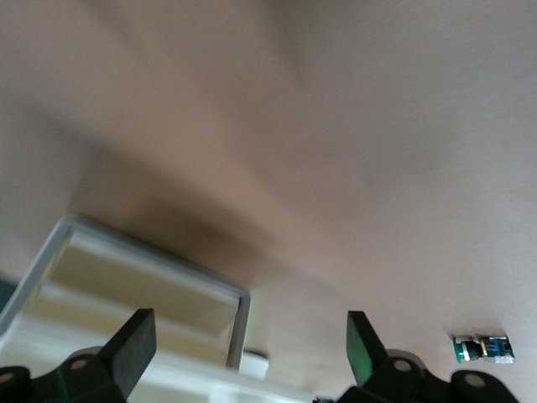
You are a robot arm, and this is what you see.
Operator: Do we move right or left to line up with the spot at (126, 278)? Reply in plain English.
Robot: The answer is left.
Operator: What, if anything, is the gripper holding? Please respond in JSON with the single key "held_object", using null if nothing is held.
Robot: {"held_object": null}
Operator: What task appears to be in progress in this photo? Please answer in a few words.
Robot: Possibly placing a small item in a container.
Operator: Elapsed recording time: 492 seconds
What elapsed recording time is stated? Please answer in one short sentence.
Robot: The stated elapsed recording time is 492 seconds.
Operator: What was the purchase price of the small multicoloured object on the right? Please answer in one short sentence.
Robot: The price of that object cannot be determined from the photo.
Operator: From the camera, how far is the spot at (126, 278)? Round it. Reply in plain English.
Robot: Somewhere near 43 cm.
